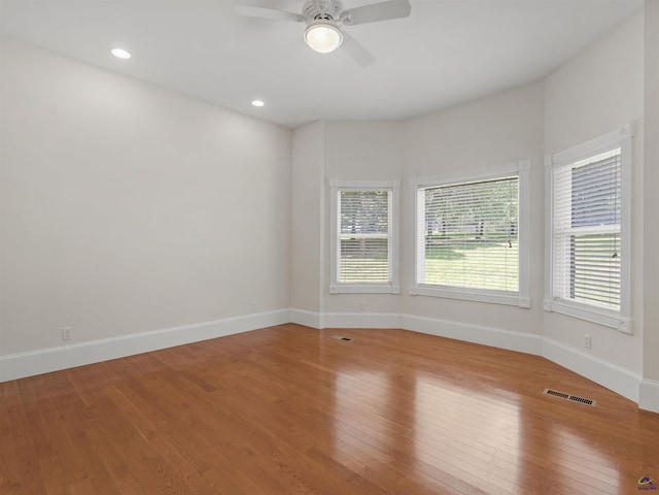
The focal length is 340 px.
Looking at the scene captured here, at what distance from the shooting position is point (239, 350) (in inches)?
160

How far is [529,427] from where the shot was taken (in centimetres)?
235

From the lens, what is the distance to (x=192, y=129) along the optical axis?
4367mm

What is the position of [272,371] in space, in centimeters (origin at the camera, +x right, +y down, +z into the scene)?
(-57, 124, 338)

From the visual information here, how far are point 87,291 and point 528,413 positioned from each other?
4.24m

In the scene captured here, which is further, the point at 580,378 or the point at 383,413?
the point at 580,378

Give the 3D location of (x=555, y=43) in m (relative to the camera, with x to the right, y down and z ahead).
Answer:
(2.10, -1.89, 3.14)

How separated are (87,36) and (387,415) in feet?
13.6

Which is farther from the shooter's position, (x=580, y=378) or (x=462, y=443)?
(x=580, y=378)

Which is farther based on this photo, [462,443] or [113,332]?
[113,332]

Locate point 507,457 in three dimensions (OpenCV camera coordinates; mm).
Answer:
(1062, 1253, 2021)

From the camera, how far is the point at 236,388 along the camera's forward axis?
2.99 metres

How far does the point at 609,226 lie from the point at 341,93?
10.3ft

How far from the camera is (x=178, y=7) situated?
2682 mm

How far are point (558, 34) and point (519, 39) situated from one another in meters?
0.32

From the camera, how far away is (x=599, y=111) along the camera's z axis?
10.3 ft

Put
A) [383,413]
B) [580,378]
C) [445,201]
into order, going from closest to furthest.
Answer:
[383,413] < [580,378] < [445,201]

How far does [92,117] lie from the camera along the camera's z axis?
358 centimetres

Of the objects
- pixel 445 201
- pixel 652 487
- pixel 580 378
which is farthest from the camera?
pixel 445 201

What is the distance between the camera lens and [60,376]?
320 cm

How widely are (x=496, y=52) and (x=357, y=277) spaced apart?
3258 millimetres

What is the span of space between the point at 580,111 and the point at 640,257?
156cm

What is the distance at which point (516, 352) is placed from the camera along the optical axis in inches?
157
